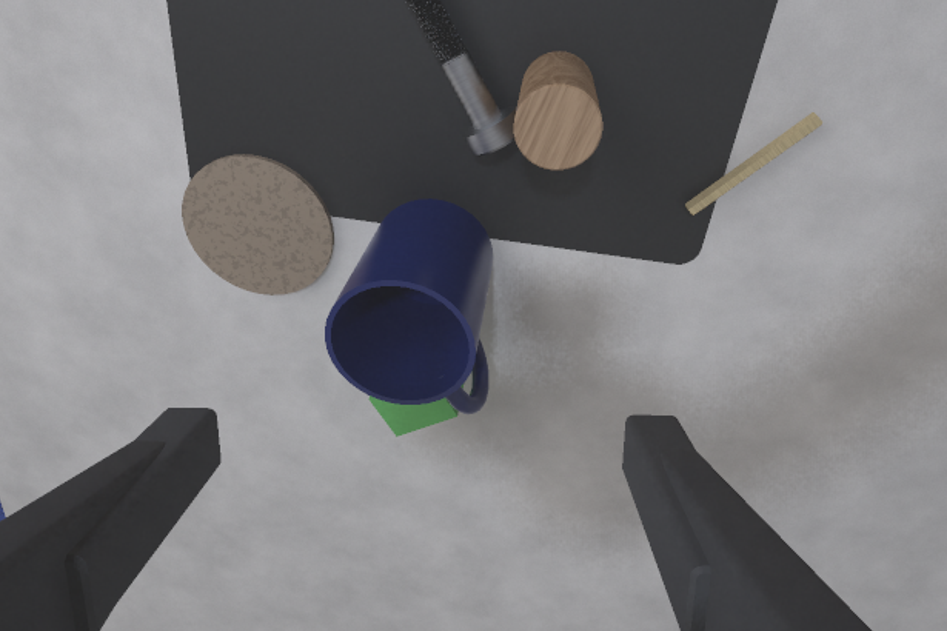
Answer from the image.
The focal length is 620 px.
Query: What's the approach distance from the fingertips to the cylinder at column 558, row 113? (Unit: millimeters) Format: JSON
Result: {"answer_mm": 174}
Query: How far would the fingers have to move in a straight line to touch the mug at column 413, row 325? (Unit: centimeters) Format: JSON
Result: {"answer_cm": 27.1}
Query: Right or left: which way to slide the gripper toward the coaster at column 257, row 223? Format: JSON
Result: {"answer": "left"}
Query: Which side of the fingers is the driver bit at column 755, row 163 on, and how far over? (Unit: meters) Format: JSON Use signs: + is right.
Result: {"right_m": 0.148}
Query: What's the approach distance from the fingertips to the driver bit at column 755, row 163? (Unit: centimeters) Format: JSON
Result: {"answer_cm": 23.8}
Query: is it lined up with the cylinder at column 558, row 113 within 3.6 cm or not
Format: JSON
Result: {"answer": false}
